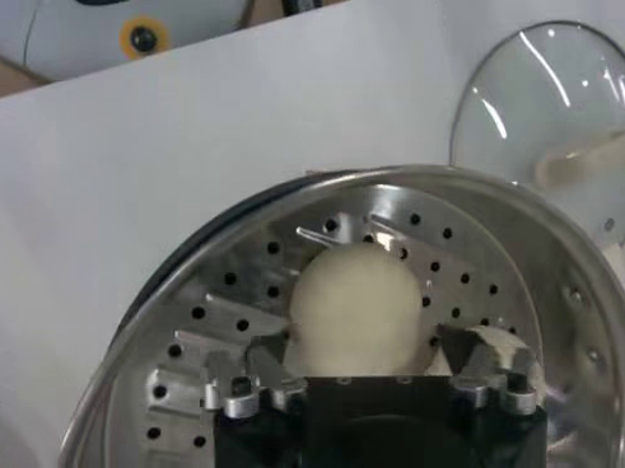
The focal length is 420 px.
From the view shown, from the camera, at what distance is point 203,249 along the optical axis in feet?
0.548

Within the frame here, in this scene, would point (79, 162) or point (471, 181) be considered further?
point (79, 162)

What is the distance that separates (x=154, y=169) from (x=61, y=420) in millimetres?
220

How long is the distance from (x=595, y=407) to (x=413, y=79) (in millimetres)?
317

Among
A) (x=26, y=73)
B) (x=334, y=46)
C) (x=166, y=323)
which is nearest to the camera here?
(x=166, y=323)

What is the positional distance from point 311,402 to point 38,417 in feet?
1.028

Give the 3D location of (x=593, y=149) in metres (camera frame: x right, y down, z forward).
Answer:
(0.274, -0.083, 0.386)

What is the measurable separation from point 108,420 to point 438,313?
196 mm

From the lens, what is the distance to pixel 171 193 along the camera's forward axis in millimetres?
363

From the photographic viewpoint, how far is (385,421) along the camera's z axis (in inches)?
5.25

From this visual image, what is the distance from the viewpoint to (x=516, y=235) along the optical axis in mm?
255

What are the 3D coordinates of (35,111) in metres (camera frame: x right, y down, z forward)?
(-0.210, -0.093, 0.335)

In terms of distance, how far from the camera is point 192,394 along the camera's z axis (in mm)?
231

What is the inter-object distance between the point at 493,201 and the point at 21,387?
37.8 cm

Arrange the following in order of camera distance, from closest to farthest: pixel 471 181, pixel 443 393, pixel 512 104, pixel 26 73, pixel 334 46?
pixel 443 393 → pixel 471 181 → pixel 334 46 → pixel 512 104 → pixel 26 73

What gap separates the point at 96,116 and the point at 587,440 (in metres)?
0.420

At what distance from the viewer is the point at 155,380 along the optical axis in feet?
0.738

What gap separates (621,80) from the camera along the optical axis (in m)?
0.464

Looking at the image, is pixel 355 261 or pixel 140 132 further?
pixel 140 132

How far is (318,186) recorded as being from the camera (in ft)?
0.556

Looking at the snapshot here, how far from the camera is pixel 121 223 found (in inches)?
14.00

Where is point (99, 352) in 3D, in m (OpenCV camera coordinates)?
(-0.176, 0.099, 0.359)

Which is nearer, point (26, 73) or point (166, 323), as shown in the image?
point (166, 323)
